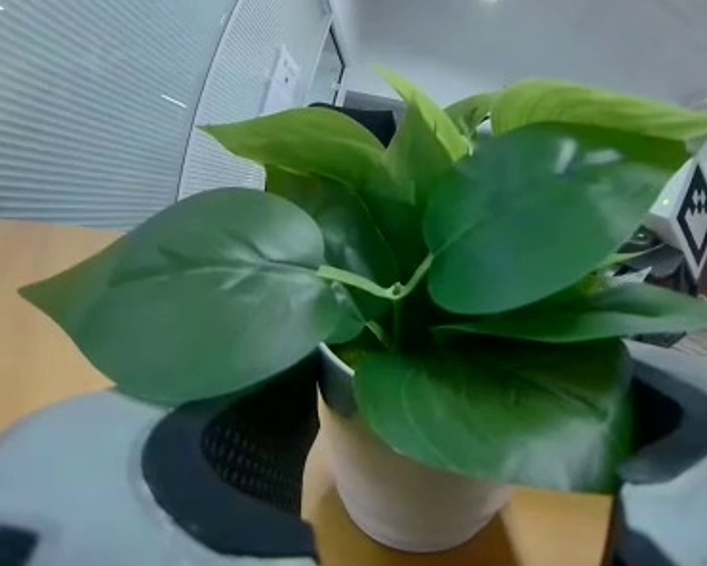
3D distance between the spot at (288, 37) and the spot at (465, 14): 2.15 meters
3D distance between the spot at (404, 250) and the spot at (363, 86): 3.49 meters
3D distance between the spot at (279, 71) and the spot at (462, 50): 2.44 meters
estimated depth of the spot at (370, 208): 0.12 meters
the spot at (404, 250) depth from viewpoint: 0.12 meters
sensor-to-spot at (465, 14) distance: 2.04 meters
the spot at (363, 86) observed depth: 2.84 meters
